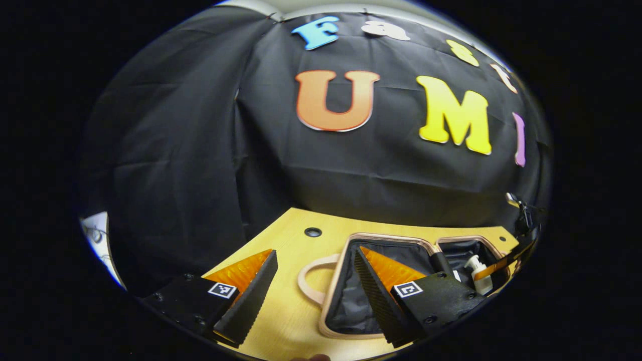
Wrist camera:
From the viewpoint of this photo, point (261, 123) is 19 inches away.
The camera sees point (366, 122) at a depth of 17 inches.
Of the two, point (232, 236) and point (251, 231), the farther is point (251, 231).
